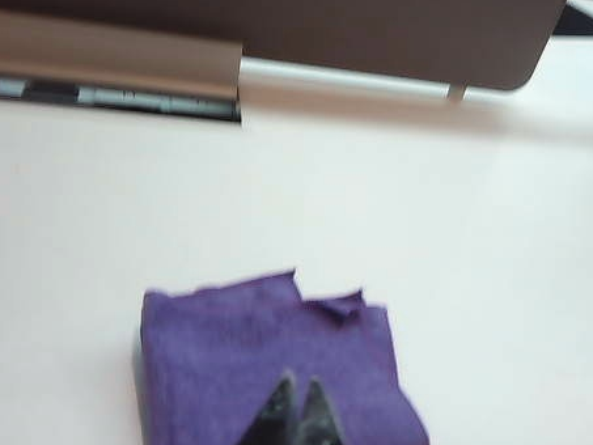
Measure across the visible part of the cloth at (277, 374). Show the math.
Actual size: about 16.1 cm
Endpoints: (145, 374), (395, 374)
Size in pixels = 395 - 145 = 250 px
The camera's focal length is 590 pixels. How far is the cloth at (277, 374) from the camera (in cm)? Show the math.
Depth = focal length * actual size / size in pixels = 590 * 16.1 / 250 = 38.0 cm
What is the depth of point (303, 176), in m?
0.601
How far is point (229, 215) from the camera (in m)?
0.526
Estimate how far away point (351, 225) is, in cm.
55.3
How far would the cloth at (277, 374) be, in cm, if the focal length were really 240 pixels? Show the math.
Depth = focal length * actual size / size in pixels = 240 * 16.1 / 250 = 15.5 cm
